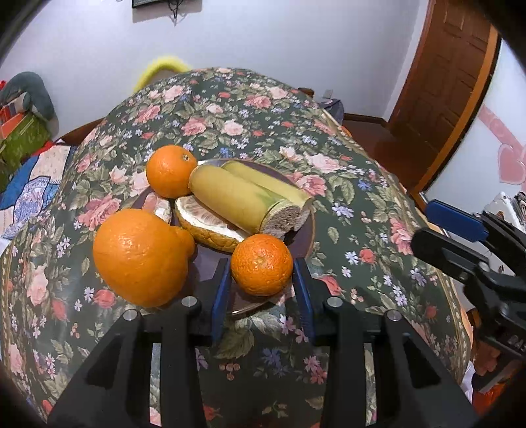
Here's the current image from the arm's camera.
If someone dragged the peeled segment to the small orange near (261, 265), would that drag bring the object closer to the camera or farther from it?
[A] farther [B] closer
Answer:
B
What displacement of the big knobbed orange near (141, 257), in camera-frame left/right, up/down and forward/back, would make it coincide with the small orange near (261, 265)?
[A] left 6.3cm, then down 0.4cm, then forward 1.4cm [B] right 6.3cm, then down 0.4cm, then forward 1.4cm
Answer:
B
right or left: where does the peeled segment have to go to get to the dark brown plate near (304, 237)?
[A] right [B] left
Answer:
A
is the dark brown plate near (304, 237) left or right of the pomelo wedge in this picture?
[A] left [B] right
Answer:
B
